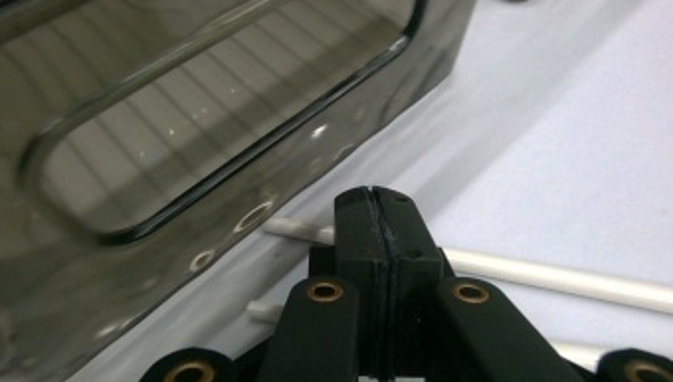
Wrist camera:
please estimate depth for the white chopsticks @ x=596, y=284
(in cm) A rough figure will do. Digits only.
11
Pick the farther one: the spot at x=129, y=157 or the spot at x=327, y=163.
spot at x=327, y=163
Work out how far the spot at x=86, y=377 is from the camera's viewpoint. (in cm) A rough figure will do. Digits only.
10
depth of the spot at x=636, y=151
(in cm) A rough figure will do. Digits only.
13
I'd like the distance from the camera to the spot at x=208, y=295. (in cm) A rough figure will do. Digits only.
11
